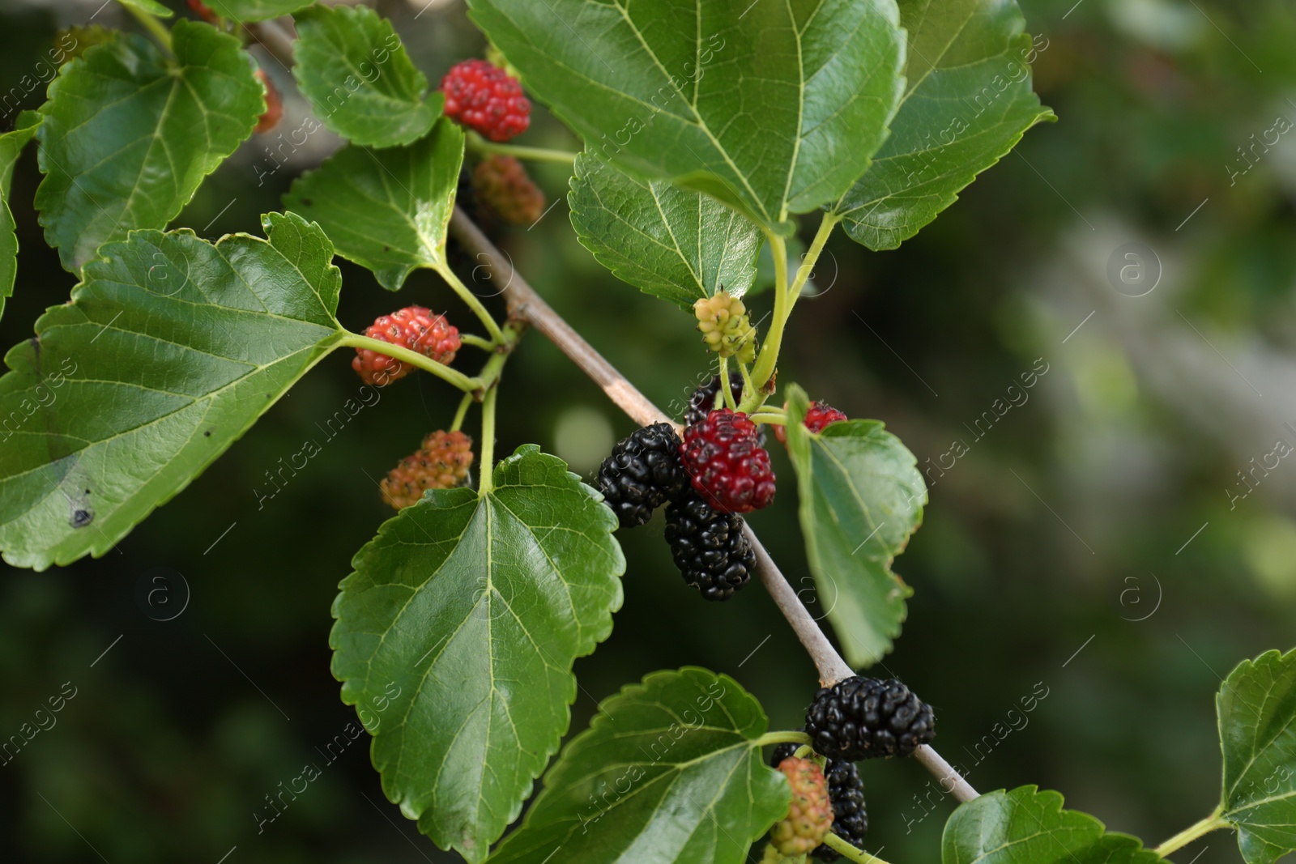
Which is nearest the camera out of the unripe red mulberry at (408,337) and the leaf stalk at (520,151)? The unripe red mulberry.
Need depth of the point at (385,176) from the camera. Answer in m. Roughly 0.250 m.
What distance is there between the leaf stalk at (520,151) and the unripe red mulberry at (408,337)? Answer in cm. Roughly 6.5 cm.
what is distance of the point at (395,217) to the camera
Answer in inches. Roughly 9.7 in.
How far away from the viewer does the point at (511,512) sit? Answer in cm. Roughly 21.8 cm.
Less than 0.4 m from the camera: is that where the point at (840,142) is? Yes.
